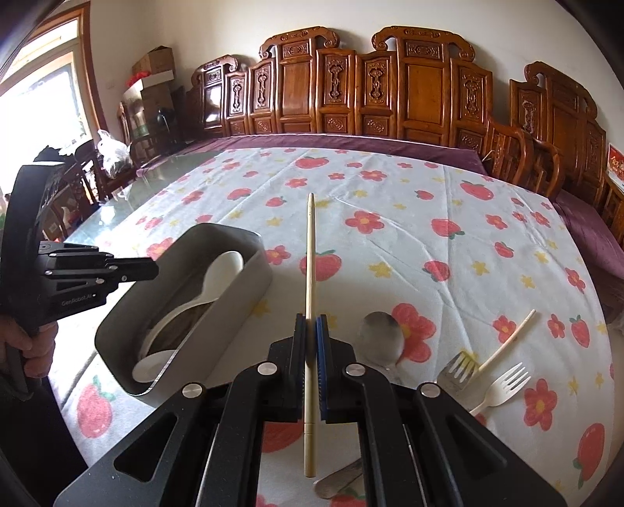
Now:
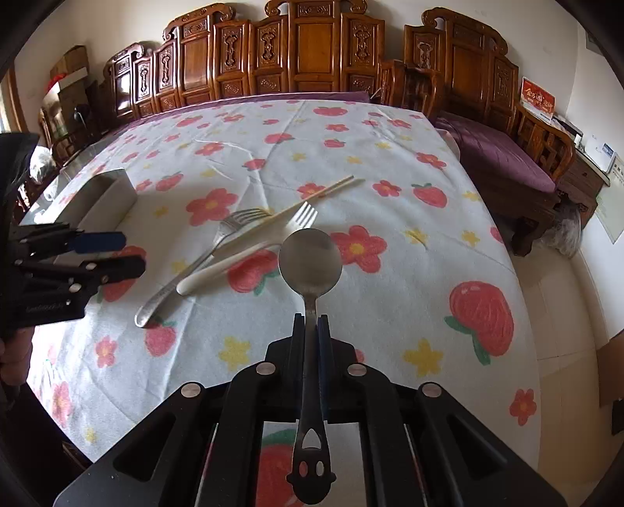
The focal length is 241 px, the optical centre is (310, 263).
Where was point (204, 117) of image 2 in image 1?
[331, 162]
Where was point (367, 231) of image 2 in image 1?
[547, 385]
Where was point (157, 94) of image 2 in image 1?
[251, 114]
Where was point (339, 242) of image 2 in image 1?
[529, 400]
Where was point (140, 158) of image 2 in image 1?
[256, 202]
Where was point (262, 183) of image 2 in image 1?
[456, 307]
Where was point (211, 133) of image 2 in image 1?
[354, 193]
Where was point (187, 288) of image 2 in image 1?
hidden
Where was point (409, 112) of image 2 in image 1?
[539, 199]
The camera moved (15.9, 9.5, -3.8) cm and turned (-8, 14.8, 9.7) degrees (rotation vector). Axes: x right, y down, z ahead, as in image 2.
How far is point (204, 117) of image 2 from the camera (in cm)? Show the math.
In image 1: (331, 162)
Lens distortion: too large to triangulate
Estimated depth ≈ 51.6 cm
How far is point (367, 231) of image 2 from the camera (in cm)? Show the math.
In image 1: (547, 385)
Lens distortion: too large to triangulate
Estimated depth ≈ 23.6 cm
